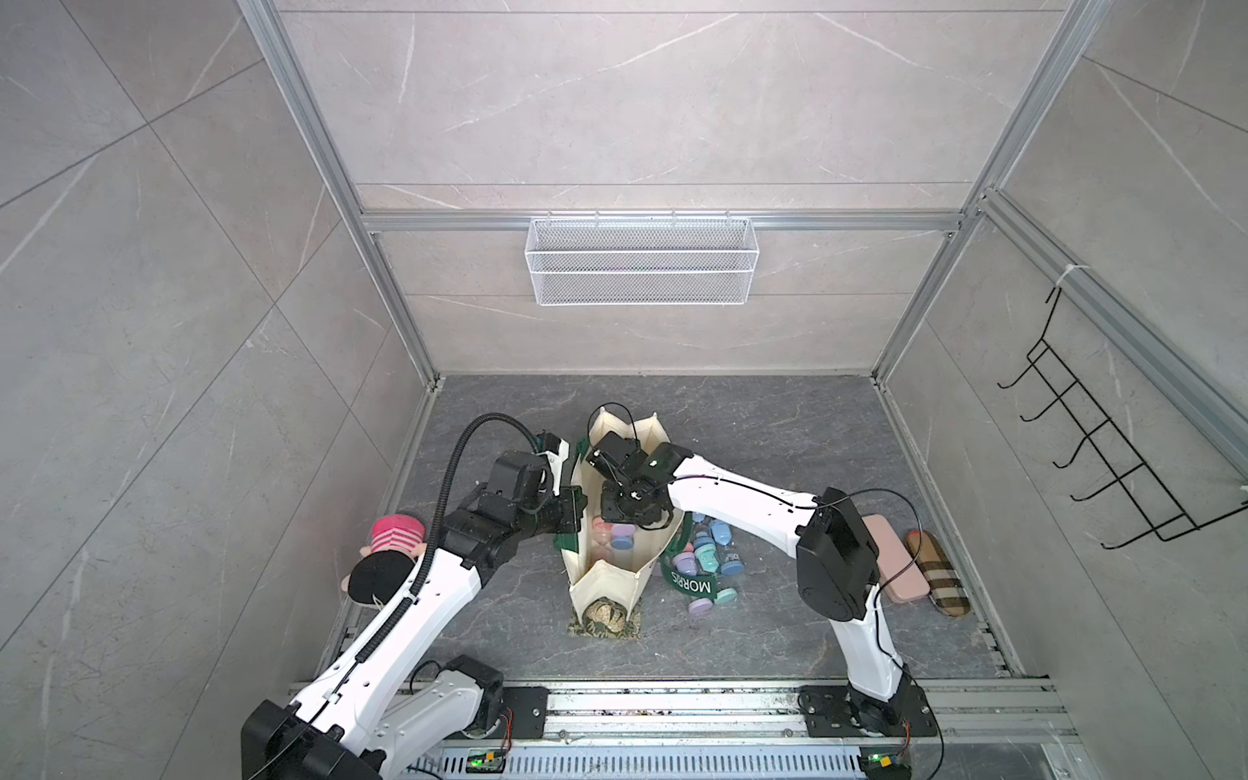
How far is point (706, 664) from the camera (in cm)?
80.3
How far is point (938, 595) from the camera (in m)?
0.84
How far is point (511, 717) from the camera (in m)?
0.74
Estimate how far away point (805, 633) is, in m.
0.83
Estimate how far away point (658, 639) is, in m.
0.83
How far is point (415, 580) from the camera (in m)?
0.48
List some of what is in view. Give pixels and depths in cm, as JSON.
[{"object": "white wire mesh basket", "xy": [598, 270], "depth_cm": 89.9}, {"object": "aluminium base rail", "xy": [575, 727], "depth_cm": 74.3}, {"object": "teal hourglass middle pile", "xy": [704, 552], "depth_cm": 89.1}]
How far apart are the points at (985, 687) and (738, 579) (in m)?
0.43
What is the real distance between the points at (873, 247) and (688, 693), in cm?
94.2
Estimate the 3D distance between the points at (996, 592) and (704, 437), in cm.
63.7
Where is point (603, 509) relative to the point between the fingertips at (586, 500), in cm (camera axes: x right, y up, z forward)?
2.9, -1.5, -0.7
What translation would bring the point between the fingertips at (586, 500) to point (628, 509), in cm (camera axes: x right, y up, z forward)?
7.1, -0.9, -3.8
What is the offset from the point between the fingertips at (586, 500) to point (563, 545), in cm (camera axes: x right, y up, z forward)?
-2.7, -5.4, -7.7
